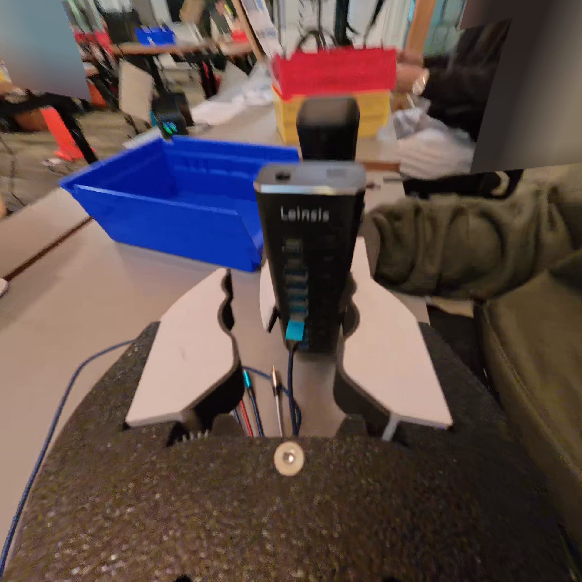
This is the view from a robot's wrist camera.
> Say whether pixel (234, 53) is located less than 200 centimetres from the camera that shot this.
No.
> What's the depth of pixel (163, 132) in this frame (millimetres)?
706
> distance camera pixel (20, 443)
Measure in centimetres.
21.7
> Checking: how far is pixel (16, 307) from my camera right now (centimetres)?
32.4
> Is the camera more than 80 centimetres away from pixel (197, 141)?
No.
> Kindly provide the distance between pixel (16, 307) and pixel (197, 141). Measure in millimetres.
373
